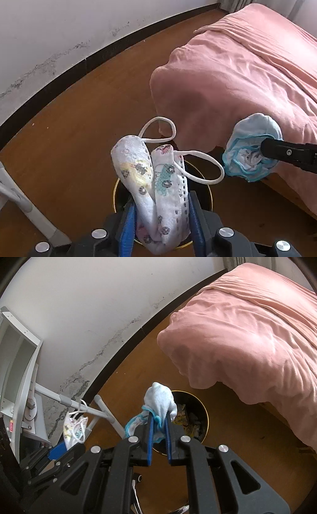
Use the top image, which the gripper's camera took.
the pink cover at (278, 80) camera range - 20.0 inches
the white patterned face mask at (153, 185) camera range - 4.6 inches
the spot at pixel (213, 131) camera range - 17.1 inches
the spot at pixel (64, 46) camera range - 29.6 inches
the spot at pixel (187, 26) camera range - 62.4 inches
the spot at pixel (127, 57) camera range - 44.0 inches
